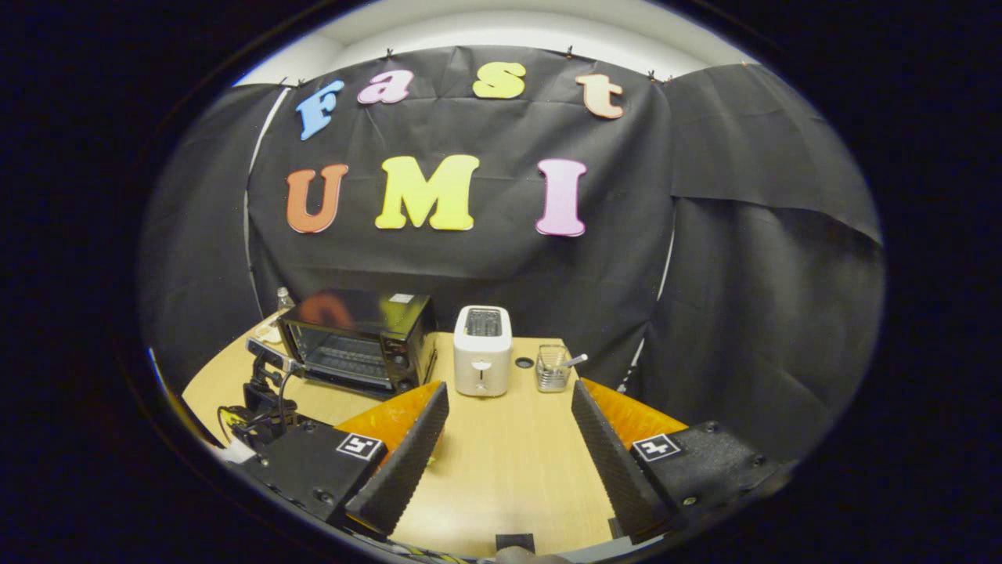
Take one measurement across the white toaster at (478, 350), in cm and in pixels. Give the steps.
Physical size ~ 11.2 cm
Endpoints: (454, 350), (511, 350)
Size in pixels = 511 - 454 = 57 px
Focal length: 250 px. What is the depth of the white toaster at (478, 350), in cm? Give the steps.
Distance from the camera = focal length * physical size / size in pixels = 250 * 11.2 / 57 = 49.1 cm
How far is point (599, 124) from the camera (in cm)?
69.6
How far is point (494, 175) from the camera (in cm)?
76.1
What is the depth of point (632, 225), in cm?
80.7
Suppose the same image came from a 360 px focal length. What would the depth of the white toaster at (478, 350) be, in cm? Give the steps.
Distance from the camera = focal length * physical size / size in pixels = 360 * 11.2 / 57 = 70.7 cm
